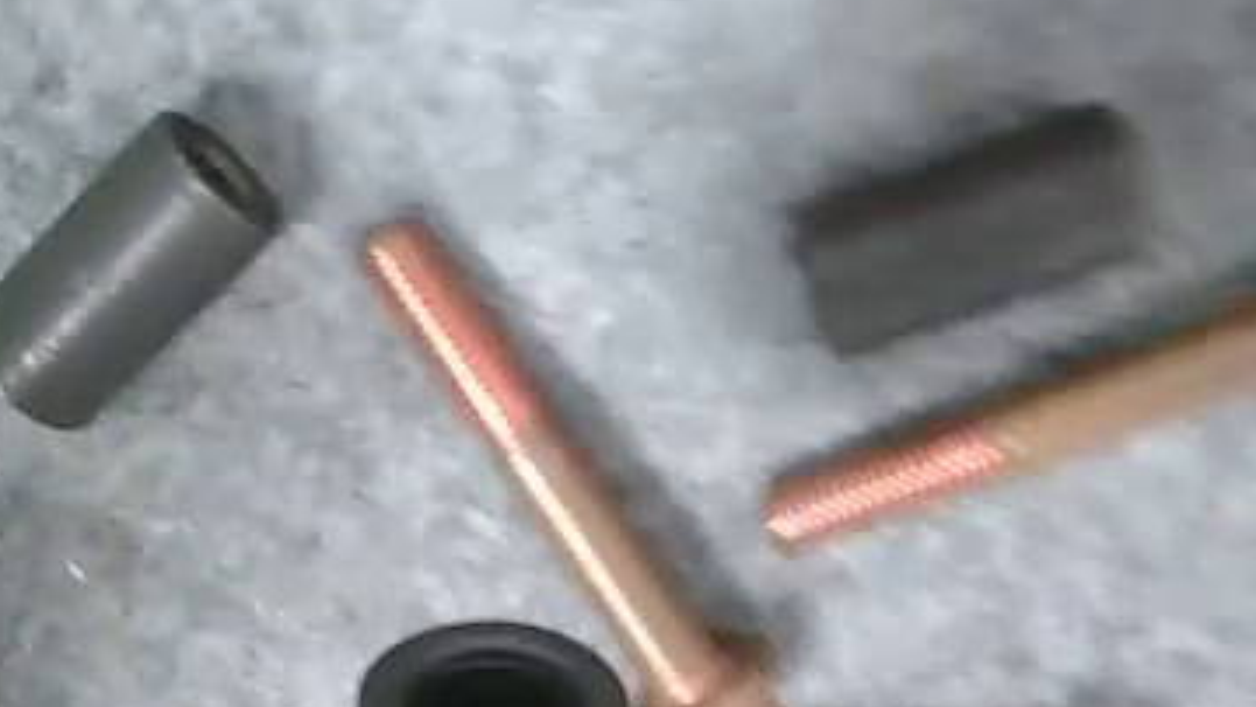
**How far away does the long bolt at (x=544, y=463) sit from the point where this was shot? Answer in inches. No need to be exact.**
7 inches from the camera.

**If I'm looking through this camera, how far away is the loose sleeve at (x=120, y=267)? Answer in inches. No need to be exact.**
I'd say 7 inches.

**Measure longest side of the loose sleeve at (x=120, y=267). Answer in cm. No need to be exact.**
close to 4 centimetres

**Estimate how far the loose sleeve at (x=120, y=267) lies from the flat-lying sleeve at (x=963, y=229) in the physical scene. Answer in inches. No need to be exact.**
It's about 4 inches.

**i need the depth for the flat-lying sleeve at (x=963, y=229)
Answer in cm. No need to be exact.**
16 centimetres.

